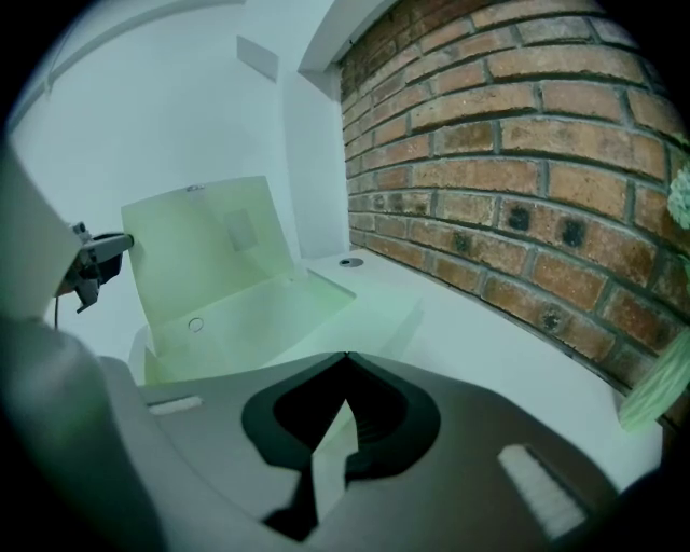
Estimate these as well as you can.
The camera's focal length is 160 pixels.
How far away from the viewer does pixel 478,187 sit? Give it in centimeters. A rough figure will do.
19 centimeters.
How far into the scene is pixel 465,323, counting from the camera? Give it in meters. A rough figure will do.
0.20 meters.
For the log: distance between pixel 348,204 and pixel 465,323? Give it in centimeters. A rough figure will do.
51 centimeters.
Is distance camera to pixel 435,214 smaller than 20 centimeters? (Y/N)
N.
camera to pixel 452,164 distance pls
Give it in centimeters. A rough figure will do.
22 centimeters.
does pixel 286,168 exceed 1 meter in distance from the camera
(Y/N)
N.
